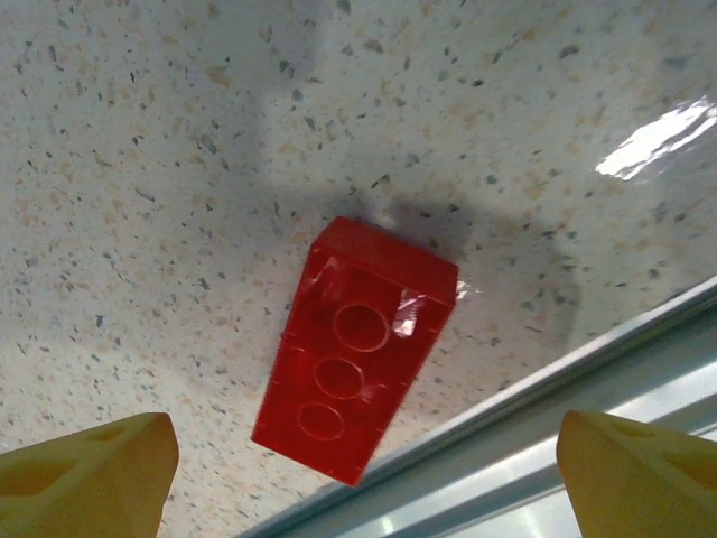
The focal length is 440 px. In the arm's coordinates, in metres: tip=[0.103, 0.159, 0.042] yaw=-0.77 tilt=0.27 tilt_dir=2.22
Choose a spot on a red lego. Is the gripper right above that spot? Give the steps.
Red lego: at (374, 302)
Where the gripper would land: (378, 404)
Offset right in the picture ≈ 0.000 m
Offset up in the picture ≈ 0.026 m
Picture right, in the arm's axes = (cos(yaw), sin(yaw)) = (cos(-0.77), sin(-0.77)) = (0.718, -0.696)
Picture up, in the arm's axes = (-sin(yaw), cos(yaw)) = (0.696, 0.718)
Move = offset right × picture right + offset up × picture up = 0.000 × (0.718, -0.696) + 0.026 × (0.696, 0.718) = (0.018, 0.019) m
Goal = tip + move = (0.103, 0.159) + (0.018, 0.019) = (0.121, 0.178) m
Distance to move = √(0.018² + 0.019²) = 0.026 m
Lined up (within 0.02 m)? 0.026 ≥ 0.02, so no
